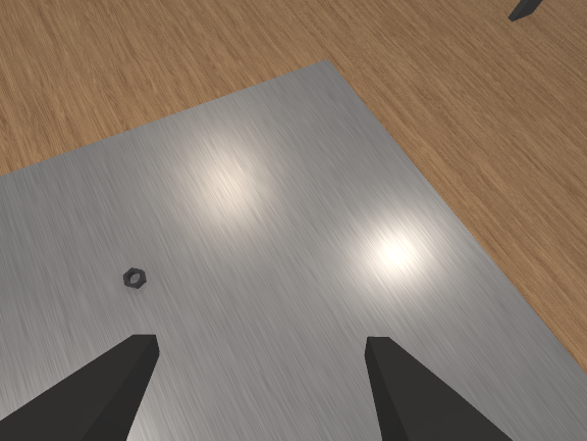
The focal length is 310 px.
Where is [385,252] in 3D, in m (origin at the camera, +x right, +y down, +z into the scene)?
(0.094, 0.033, 0.316)

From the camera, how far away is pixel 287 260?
0.987 feet

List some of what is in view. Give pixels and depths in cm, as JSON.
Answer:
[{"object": "nut", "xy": [130, 275], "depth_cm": 27.6}]

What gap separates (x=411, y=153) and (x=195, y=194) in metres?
1.19

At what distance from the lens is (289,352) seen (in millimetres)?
268

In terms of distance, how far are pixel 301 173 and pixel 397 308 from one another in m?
0.17

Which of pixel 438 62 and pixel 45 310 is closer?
pixel 45 310

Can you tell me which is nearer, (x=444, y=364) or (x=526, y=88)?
(x=444, y=364)

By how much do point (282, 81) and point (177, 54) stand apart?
125.0 centimetres

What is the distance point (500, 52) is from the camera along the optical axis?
1642 millimetres

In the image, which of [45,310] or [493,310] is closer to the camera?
[45,310]

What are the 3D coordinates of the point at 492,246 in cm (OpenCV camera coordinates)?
(75.3, 10.0, 117.7)

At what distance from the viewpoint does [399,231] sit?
12.88 inches

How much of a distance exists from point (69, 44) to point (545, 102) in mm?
2200

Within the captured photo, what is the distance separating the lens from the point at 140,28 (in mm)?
1434

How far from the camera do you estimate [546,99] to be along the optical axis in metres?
1.54

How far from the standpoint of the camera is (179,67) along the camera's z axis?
1.36 meters

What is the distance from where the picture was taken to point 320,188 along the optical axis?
0.34 metres
